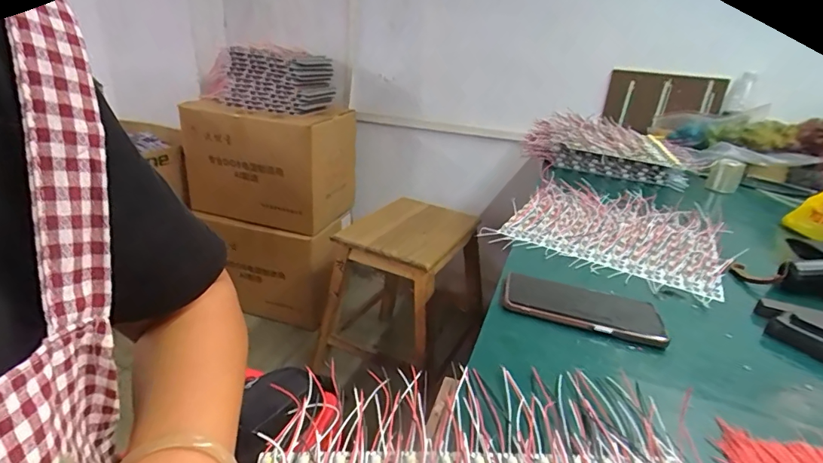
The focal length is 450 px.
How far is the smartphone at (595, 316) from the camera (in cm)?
48.2
